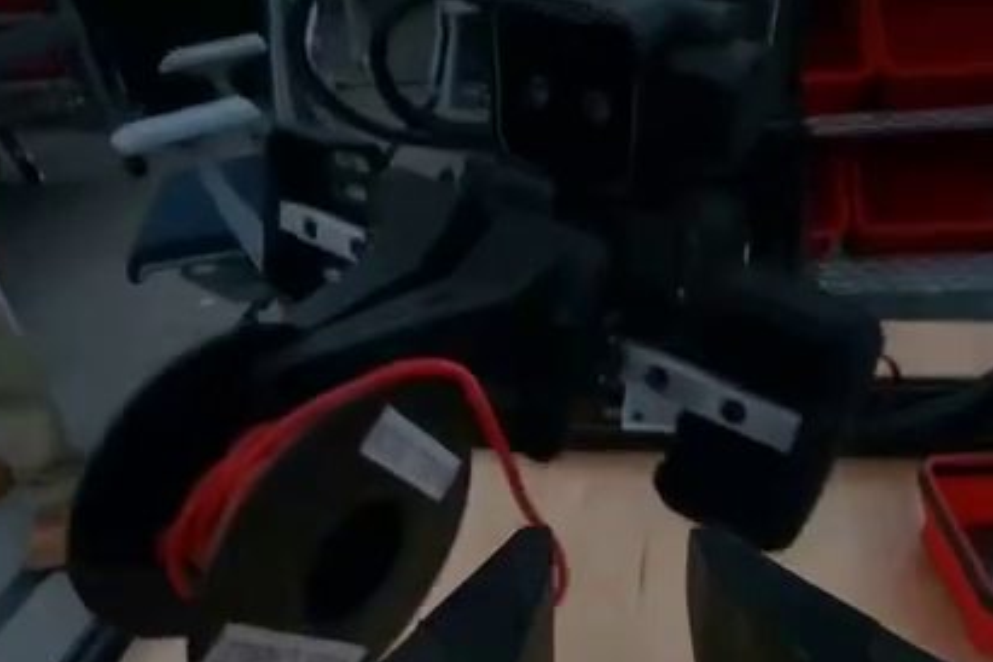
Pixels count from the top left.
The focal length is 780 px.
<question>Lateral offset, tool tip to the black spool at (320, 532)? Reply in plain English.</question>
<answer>Roughly 51mm to the left for the black spool at (320, 532).</answer>
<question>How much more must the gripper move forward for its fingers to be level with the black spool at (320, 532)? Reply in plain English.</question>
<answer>Roughly 25mm ahead of the tips.</answer>
